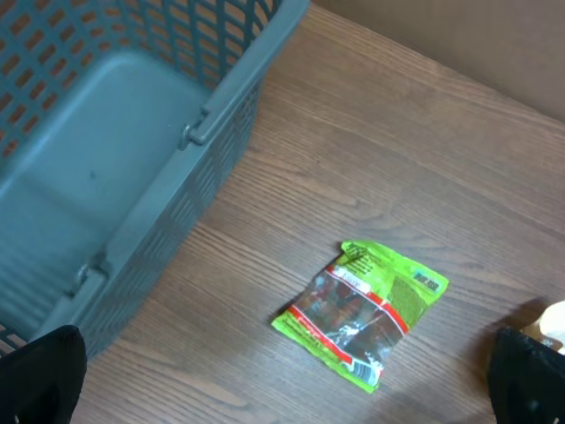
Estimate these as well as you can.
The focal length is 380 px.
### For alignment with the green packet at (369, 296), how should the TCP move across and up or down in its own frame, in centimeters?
Right by 10.1 centimeters / down by 20.9 centimeters.

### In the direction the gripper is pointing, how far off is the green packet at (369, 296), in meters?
About 0.286 meters.

